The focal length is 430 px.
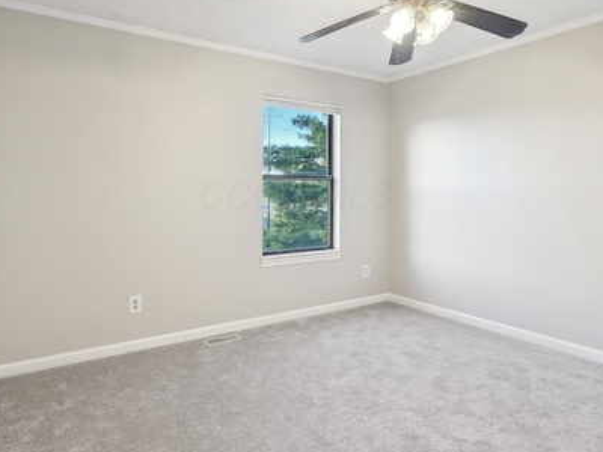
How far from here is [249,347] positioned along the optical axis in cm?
330

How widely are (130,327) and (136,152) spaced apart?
1.27 metres

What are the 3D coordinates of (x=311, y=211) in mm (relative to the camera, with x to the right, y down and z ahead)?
(94, -149, 4226)

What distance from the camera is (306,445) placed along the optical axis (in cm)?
208

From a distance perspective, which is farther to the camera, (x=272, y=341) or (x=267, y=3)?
(x=272, y=341)

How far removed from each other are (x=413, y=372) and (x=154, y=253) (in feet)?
6.57

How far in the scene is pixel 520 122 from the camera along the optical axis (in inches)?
133

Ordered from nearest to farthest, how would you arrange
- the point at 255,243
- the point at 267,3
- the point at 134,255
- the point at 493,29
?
1. the point at 493,29
2. the point at 267,3
3. the point at 134,255
4. the point at 255,243

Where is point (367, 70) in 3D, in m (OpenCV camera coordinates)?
(0.65, -1.55, 4.19)

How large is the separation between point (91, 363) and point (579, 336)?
3.40m

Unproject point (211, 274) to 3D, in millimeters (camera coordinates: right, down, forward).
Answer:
(-729, 389, 3528)

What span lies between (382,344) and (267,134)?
6.59 ft

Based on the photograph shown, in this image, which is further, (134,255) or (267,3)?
(134,255)

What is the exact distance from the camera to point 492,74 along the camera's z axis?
3540 millimetres

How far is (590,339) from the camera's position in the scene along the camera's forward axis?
3.11 metres

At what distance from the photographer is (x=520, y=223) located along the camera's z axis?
3.46 meters

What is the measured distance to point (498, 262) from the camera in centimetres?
363

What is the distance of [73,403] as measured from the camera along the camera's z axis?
244cm

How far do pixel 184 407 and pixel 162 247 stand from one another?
1262mm

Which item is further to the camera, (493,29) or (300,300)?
(300,300)

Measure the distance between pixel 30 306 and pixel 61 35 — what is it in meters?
1.80

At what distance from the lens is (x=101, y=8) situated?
8.89 ft

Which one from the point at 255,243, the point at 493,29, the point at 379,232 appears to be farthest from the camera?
the point at 379,232
